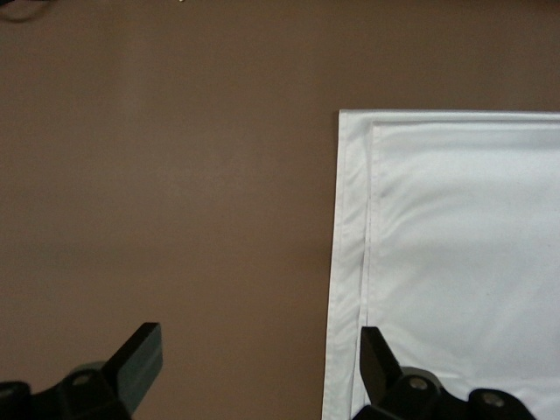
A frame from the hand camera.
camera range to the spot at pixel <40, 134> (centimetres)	48.0
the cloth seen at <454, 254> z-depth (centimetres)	45.5
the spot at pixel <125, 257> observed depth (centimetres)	48.8
